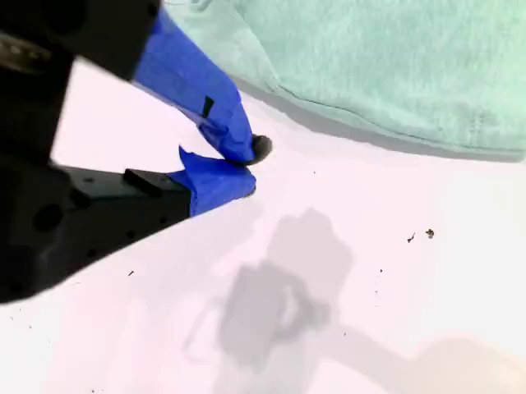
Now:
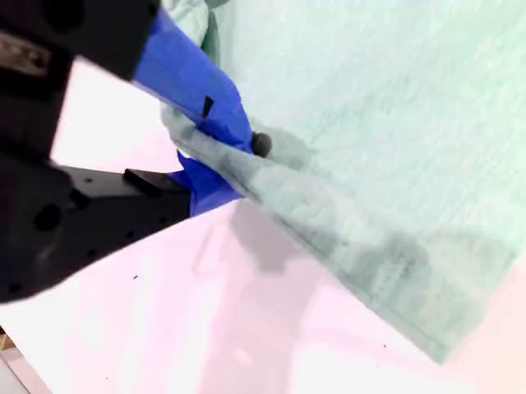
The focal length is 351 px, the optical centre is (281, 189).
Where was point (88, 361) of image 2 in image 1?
[71, 374]
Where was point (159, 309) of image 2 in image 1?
[155, 299]
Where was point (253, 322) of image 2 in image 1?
[250, 289]
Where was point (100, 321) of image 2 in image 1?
[89, 327]
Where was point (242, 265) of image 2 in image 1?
[238, 240]
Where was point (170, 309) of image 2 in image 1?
[166, 296]
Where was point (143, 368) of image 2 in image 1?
[134, 366]
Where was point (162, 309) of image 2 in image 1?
[157, 298]
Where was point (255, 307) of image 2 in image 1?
[251, 275]
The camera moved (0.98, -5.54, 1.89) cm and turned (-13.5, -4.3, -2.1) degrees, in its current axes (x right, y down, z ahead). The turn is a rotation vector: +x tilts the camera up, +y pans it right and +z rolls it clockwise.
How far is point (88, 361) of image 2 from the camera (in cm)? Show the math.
Same point in image 1: (71, 374)
Lens distortion: too large to triangulate
Estimated depth: about 22.3 cm
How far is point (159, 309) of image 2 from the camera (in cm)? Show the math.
Same point in image 1: (155, 299)
Lens distortion: too large to triangulate
Estimated depth: about 19.5 cm
